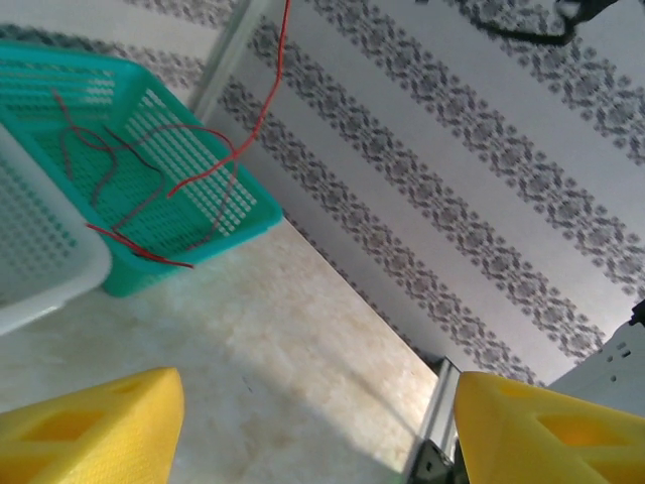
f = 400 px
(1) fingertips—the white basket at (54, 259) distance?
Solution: 35.9 cm away.
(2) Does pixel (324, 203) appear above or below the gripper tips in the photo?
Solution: Pixel (324, 203) appears above the gripper tips in the photo.
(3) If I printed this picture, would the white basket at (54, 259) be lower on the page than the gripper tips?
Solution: No.
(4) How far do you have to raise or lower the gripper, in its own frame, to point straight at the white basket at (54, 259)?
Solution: You'd move 9.8 cm down.
